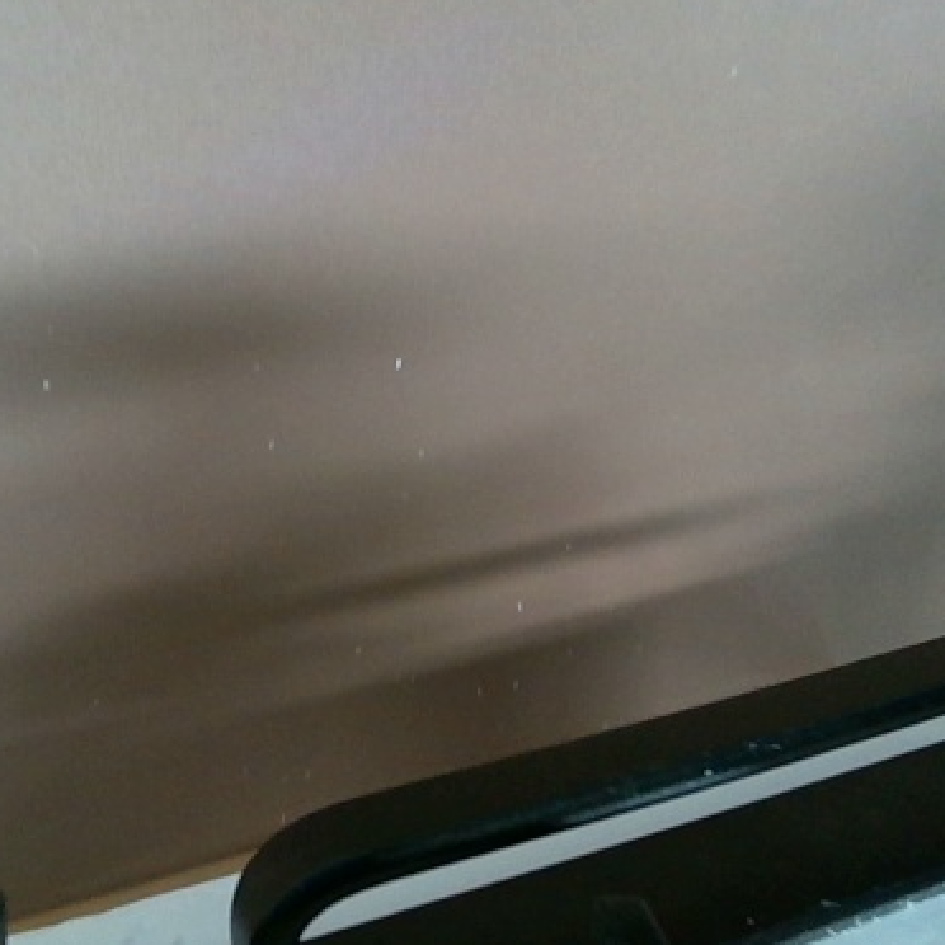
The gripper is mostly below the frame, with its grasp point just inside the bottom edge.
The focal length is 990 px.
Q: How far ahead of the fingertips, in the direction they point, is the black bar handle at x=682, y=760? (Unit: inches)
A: About 0.4in, forward only.
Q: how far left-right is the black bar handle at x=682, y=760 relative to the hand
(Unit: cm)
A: That's 6.7cm right.
